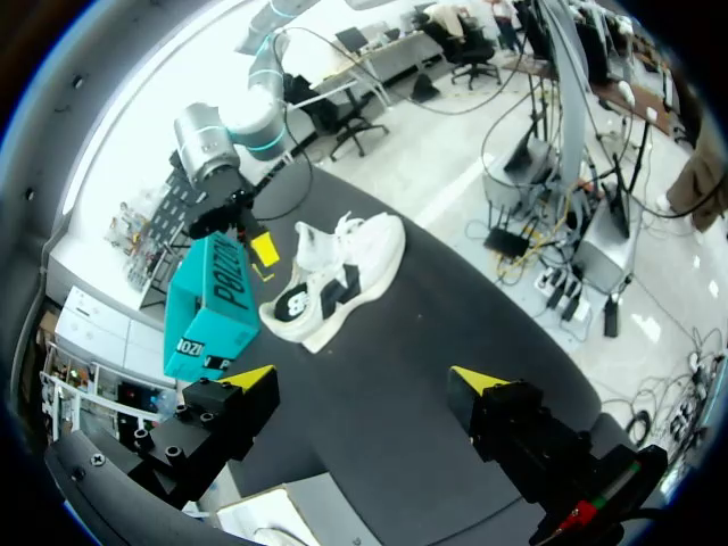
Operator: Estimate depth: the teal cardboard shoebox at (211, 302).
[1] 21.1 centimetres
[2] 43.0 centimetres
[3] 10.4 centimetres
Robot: 2
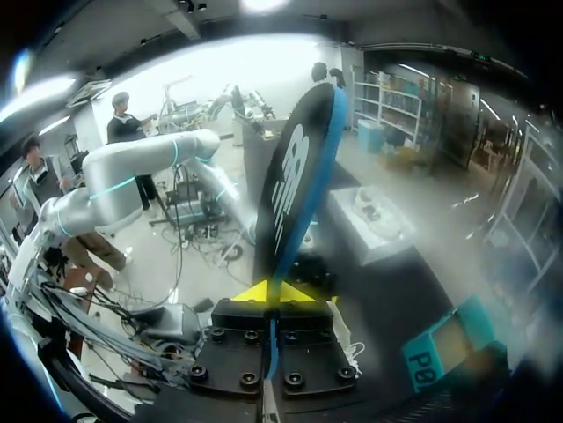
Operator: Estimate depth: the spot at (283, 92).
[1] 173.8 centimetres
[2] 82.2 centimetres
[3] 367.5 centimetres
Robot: 3
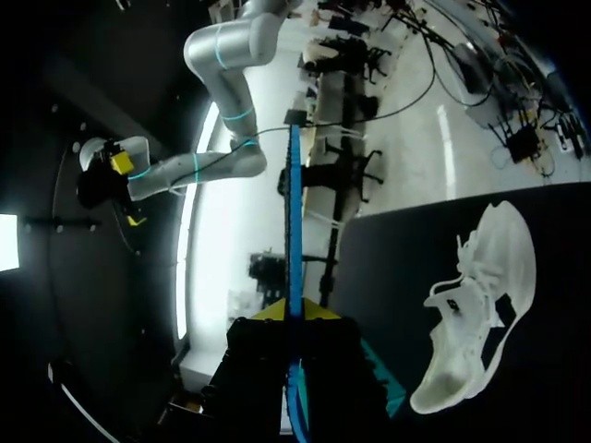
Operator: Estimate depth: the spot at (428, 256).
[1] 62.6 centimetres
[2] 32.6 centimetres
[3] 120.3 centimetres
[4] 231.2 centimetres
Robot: 2
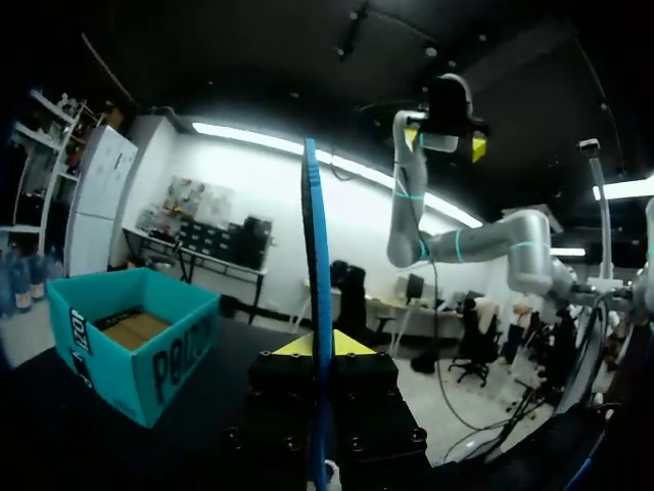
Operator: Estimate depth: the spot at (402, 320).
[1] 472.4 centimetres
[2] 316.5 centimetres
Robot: 2
